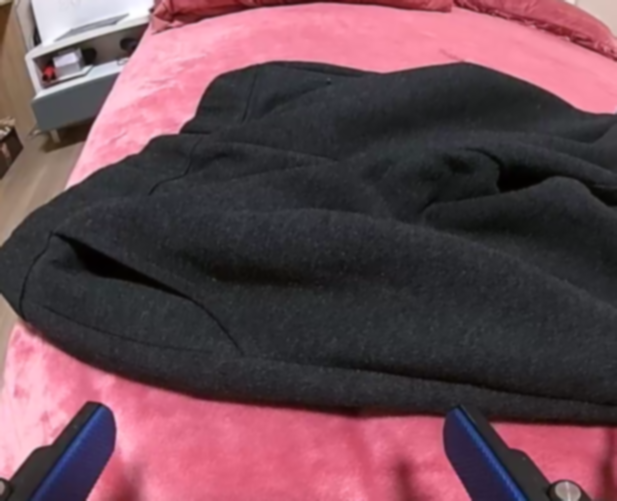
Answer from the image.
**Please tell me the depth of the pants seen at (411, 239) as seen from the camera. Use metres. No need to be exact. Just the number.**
0.17

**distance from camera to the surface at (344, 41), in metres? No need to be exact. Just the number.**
0.58

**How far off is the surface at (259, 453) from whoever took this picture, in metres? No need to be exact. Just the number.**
0.15

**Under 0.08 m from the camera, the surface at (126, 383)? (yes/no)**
no

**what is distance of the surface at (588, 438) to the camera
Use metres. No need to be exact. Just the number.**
0.14

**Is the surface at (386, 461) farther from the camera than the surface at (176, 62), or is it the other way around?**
surface at (176, 62)

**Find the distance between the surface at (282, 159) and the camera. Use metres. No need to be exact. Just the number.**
0.25

